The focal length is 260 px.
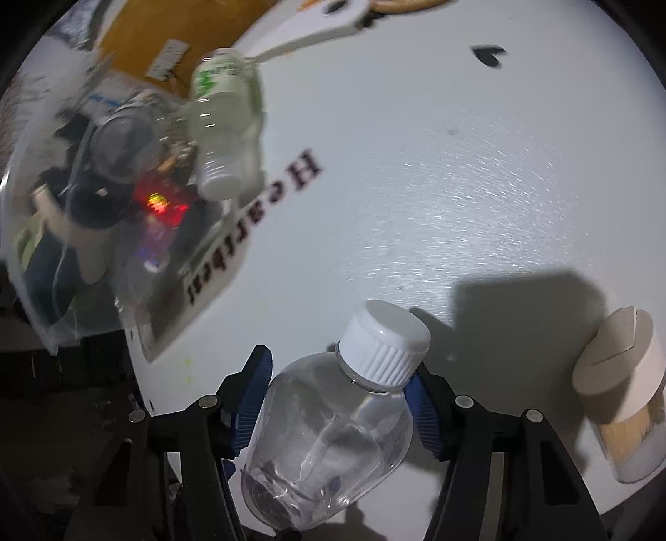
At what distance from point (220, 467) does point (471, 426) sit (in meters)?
0.07

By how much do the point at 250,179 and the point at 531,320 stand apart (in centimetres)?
21.4

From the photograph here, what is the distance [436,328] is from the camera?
0.415 ft

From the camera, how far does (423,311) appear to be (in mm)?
130

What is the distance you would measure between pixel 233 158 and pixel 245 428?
0.18 metres

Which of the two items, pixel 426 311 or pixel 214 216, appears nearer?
pixel 426 311

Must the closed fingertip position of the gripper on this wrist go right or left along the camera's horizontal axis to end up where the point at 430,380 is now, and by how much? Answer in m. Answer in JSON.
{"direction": "right", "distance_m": 0.035}

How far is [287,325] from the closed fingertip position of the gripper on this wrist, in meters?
0.07

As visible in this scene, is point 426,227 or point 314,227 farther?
point 314,227

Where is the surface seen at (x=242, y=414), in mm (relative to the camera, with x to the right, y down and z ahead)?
(-31, 43, 75)

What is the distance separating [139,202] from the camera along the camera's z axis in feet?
0.54

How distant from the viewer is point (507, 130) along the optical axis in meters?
0.10

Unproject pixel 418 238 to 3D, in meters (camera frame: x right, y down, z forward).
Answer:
(0.044, -0.026, 0.130)

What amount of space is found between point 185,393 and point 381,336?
1.133 feet

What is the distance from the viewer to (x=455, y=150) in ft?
0.38

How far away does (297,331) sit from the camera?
0.583 ft

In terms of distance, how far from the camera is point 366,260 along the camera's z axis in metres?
0.15

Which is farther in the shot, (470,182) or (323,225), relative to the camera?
(323,225)

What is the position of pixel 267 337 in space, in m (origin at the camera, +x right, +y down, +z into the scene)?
(-0.054, 0.040, 0.196)

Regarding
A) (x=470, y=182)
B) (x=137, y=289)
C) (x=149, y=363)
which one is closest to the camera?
(x=470, y=182)

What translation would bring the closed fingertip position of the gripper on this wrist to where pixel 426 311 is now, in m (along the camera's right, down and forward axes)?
(0.047, -0.024, 0.000)

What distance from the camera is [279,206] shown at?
185 millimetres

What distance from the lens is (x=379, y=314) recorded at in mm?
97

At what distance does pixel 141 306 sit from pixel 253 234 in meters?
0.23

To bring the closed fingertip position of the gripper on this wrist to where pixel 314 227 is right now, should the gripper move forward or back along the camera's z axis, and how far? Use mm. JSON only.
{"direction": "forward", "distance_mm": 38}

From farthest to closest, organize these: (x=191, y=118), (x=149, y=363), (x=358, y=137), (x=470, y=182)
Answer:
(x=149, y=363)
(x=191, y=118)
(x=358, y=137)
(x=470, y=182)

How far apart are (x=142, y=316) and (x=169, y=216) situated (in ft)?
0.79
